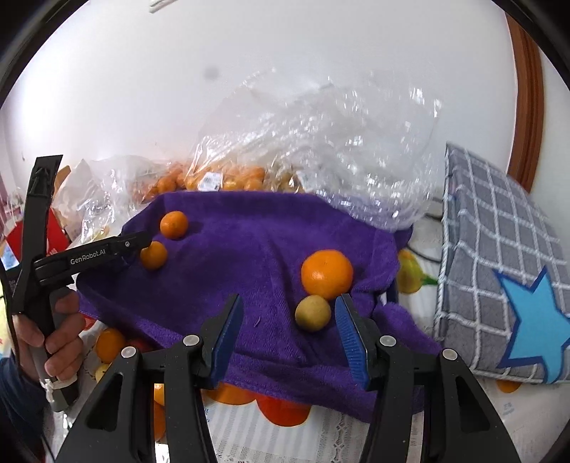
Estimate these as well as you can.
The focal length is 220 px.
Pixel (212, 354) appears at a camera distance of 68 millimetres.
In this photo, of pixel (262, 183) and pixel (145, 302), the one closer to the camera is pixel (145, 302).
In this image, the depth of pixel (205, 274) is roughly 217 millimetres.
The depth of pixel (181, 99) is 374 millimetres.
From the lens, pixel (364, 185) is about 251 millimetres away.
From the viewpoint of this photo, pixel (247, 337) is 159 millimetres away.
